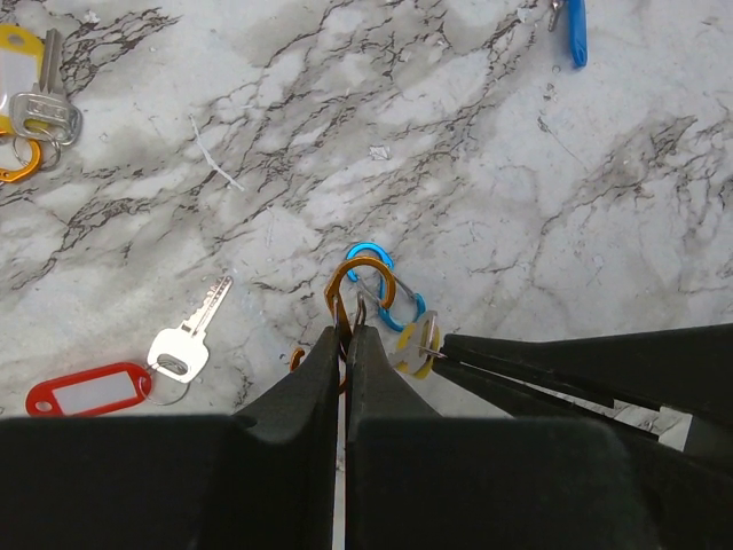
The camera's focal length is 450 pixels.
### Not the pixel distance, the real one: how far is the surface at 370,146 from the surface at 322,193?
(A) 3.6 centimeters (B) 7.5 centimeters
A

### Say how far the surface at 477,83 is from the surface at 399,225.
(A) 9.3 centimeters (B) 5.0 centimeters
A

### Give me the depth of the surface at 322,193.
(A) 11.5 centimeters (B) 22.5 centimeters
B

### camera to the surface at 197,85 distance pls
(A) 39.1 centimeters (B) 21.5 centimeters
B

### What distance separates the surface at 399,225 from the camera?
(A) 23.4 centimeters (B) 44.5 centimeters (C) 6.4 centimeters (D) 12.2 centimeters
A

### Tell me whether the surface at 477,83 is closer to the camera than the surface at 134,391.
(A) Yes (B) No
B

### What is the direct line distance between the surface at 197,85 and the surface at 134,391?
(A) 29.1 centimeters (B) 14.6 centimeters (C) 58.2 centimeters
B

